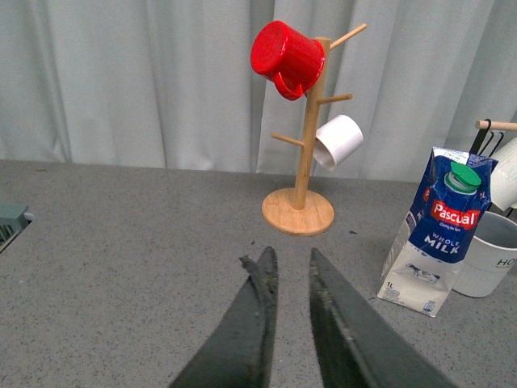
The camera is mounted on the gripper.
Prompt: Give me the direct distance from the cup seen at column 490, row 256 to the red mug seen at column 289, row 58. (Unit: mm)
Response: 352

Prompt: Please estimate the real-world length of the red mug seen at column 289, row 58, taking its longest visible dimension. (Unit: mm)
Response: 94

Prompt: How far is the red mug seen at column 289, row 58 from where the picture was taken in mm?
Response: 381

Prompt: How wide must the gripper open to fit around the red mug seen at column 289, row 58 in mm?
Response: 66

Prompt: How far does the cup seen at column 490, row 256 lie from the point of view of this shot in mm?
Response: 404

